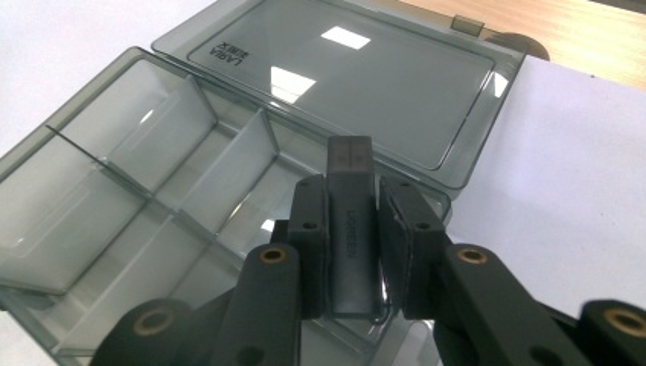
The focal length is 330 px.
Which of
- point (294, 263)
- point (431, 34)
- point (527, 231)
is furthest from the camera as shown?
point (431, 34)

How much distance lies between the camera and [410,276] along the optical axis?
0.073 m

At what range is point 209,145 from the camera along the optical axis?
0.668 feet

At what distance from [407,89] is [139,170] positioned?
0.162m

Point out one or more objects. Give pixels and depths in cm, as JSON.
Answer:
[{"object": "small black block", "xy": [351, 221], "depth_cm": 9.3}]

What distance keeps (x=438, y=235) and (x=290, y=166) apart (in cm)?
12.9

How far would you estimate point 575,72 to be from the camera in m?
0.206

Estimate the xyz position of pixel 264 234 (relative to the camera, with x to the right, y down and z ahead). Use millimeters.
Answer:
(-31, 27, 175)

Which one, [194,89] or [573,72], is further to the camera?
[573,72]

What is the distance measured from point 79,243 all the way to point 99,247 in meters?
0.013

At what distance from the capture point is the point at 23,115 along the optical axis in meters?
0.230

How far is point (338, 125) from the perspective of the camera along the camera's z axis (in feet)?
0.647

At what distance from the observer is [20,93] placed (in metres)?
0.240

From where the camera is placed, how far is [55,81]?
0.797 ft

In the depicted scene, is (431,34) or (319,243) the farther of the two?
(431,34)

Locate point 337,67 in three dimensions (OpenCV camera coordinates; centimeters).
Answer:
(1.0, -7.6, 22.1)

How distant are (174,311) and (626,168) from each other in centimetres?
22.3

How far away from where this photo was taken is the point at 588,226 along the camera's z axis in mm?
163
